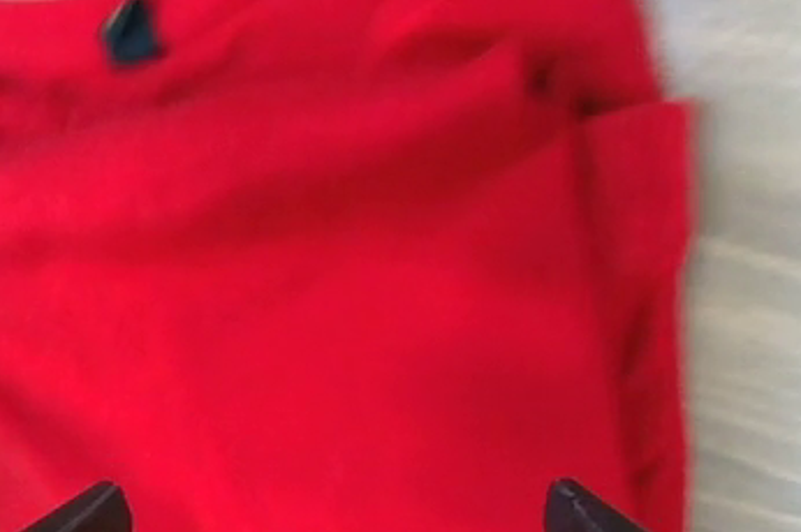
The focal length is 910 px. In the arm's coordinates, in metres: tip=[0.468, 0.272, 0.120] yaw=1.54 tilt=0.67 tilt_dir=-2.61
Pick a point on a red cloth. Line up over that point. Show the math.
Red cloth: at (322, 276)
Where the gripper would land: (469, 364)
Gap right in the picture ~ -0.037 m
Gap up in the picture ~ 0.019 m
Picture right, in the arm's axes = (cos(yaw), sin(yaw)) = (cos(1.54), sin(1.54)) = (0.031, 1.000)
Picture up, in the arm's axes = (-sin(yaw), cos(yaw)) = (-1.000, 0.031)
Move = gap right * picture right + gap up * picture up = -0.037 * (0.031, 1.000) + 0.019 * (-1.000, 0.031) = (-0.020, -0.036) m
New position = tip + move = (0.468, 0.272) + (-0.020, -0.036) = (0.448, 0.236) m
Distance to move = sqrt((-0.020)**2 + (-0.036)**2) = 0.041 m
Lined up to begin with (within 0.02 m)? 0.041 >= 0.02, so no
